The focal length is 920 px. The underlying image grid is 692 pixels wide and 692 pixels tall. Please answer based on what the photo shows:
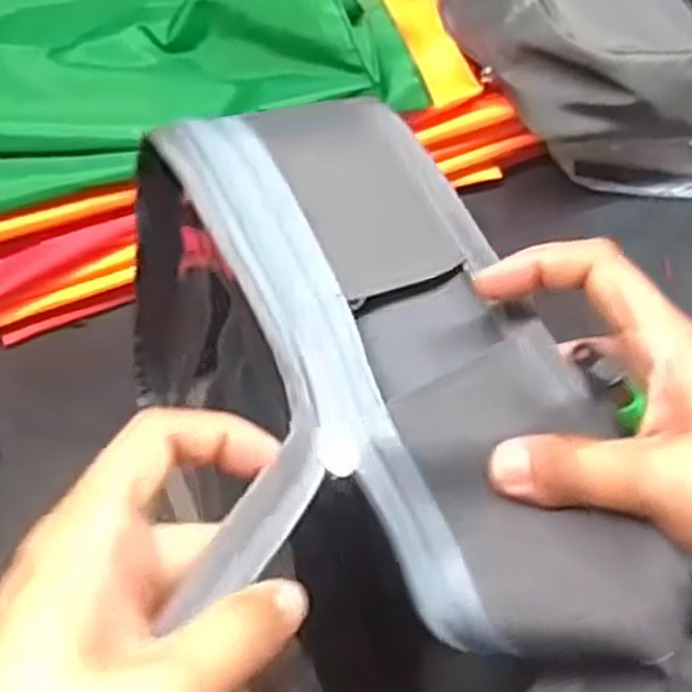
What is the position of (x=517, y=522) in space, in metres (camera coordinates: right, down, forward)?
(0.056, 0.057, 0.295)

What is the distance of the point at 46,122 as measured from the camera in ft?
1.917

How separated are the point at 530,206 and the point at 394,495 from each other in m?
0.380

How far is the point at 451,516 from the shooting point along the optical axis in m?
0.300

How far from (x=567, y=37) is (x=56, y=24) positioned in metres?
0.423

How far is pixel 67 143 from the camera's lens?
58.3cm

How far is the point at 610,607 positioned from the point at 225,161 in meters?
0.205

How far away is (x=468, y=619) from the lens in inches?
11.53

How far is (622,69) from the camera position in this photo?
512mm

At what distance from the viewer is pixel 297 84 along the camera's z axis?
22.11 inches

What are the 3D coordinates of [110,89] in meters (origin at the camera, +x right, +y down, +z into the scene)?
(-0.145, -0.163, 0.599)

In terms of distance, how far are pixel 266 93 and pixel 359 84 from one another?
0.199 ft

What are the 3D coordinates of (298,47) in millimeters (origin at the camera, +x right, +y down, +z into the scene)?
(-26, -178, 546)

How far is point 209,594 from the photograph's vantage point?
0.259m

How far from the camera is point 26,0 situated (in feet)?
2.447

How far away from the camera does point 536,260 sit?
0.296 meters
